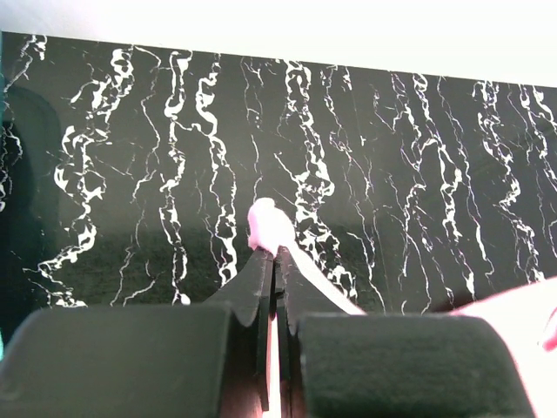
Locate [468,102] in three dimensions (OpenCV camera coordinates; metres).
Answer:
(0.318, -0.185, 0.566)

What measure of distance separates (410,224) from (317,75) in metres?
0.255

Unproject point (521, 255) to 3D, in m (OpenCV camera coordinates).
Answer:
(0.353, 0.063, 0.490)

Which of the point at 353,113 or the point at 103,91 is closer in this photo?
the point at 103,91

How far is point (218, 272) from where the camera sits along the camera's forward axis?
0.378 m

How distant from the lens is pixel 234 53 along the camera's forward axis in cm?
47.9

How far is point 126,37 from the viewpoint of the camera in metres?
0.434

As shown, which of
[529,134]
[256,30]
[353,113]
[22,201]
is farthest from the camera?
[529,134]

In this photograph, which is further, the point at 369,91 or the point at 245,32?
the point at 369,91

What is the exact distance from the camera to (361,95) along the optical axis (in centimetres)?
51.3

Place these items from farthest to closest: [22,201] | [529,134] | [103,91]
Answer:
[529,134]
[103,91]
[22,201]

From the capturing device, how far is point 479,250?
1.555 ft

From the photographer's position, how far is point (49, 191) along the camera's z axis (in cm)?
36.2

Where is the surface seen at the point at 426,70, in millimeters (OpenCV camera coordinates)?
(242, -235, 556)

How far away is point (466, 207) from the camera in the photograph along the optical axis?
49.3cm

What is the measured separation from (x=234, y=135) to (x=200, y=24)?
14.4 cm

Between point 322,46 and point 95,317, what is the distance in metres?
0.516

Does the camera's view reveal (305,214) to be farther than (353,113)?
No

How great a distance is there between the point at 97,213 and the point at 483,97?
0.622 metres

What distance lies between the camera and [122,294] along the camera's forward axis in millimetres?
347

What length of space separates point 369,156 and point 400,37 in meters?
0.176

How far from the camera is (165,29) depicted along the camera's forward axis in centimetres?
42.7

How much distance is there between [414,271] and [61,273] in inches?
16.07
